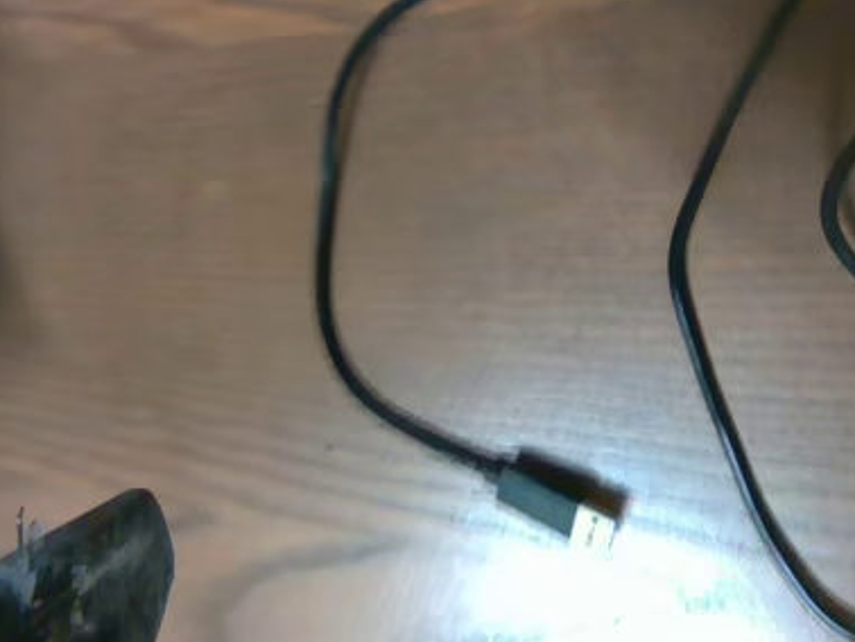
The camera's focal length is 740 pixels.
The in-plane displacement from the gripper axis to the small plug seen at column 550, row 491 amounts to 1.0 centimeters right and 8.0 centimeters down.
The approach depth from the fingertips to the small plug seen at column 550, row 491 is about 11.2 centimeters.
